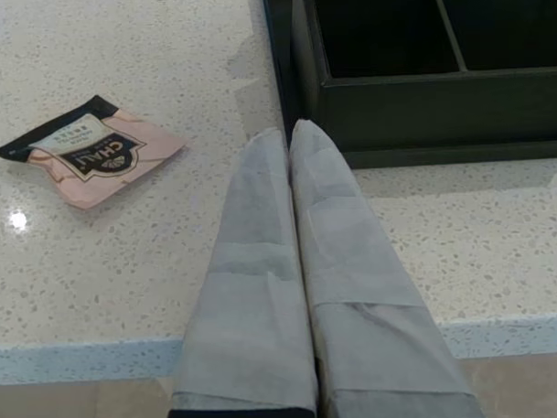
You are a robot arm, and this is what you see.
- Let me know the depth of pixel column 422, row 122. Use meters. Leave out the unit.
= 0.350
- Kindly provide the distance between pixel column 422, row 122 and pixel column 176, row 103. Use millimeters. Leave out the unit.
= 169
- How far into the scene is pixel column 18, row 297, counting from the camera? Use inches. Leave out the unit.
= 12.0
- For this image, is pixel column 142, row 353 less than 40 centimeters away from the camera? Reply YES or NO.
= YES
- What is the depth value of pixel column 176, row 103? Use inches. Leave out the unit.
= 16.3
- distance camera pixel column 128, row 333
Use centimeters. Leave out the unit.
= 29.4
